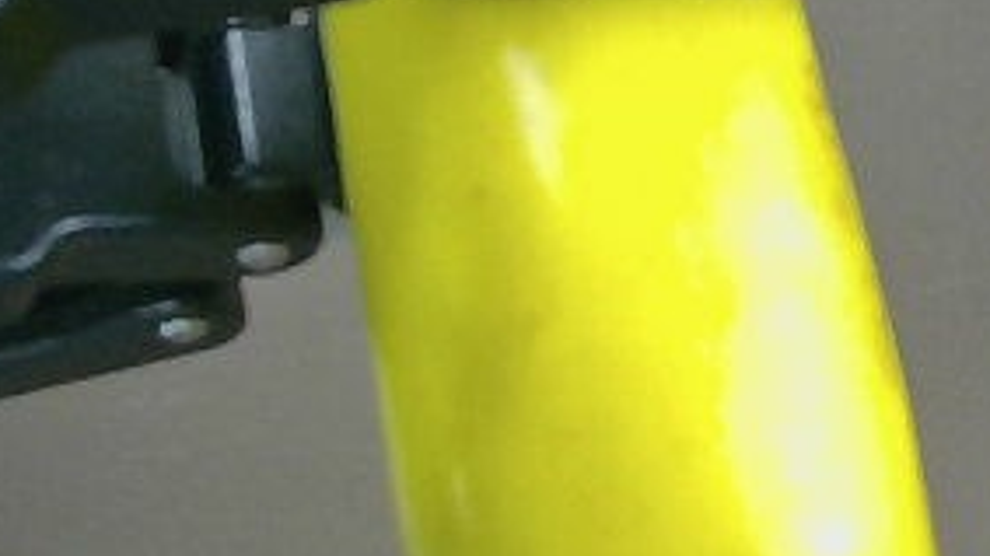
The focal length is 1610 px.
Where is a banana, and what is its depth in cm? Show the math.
Position in the image: (631, 337)
Edges: (402, 532), (913, 444)
Apparent size = √((913 − 402)² + (532 − 444)²) = 519 px
Physical size ≈ 3.9 cm
Distance from the camera = focal length × physical size / apparent size = 1610 × 3.9 / 519 = 12.1 cm
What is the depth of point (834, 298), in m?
0.12
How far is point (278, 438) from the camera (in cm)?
44.0
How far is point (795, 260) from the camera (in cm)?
11.8
